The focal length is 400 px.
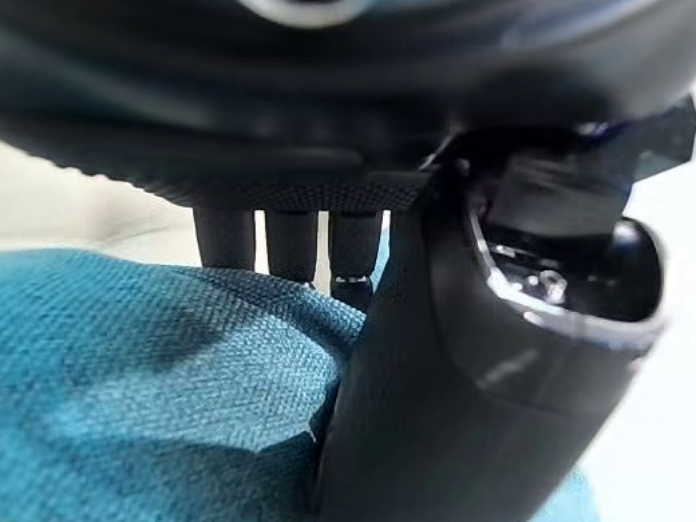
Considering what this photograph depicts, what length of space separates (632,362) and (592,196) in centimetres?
2.6

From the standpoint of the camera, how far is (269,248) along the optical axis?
4.77 inches

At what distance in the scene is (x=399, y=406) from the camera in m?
0.071

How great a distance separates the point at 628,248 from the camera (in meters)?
0.067

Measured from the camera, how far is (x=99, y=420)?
0.077m

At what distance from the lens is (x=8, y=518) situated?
0.206 ft

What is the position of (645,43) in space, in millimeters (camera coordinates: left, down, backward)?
(-37, -27, -50)

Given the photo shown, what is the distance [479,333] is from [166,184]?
0.059m

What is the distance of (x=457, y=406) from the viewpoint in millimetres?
65

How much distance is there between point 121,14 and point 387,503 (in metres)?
0.090

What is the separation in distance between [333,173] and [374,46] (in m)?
0.020

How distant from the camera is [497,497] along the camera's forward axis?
0.241 feet

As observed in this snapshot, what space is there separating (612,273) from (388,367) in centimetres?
4.0

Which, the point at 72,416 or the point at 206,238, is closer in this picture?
the point at 72,416

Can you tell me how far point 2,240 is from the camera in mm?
314

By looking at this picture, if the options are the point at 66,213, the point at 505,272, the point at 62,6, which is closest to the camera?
the point at 62,6

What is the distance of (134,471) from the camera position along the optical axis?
7.7cm

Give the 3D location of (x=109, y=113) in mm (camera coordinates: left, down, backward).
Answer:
(36, -22, -60)

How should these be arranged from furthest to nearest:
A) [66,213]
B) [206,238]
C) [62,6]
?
[66,213]
[206,238]
[62,6]

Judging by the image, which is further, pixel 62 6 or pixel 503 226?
pixel 503 226

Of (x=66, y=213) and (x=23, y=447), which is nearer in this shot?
(x=23, y=447)

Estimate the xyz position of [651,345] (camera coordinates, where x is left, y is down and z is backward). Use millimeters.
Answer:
(-45, 13, -61)

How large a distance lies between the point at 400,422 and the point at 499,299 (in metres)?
0.029
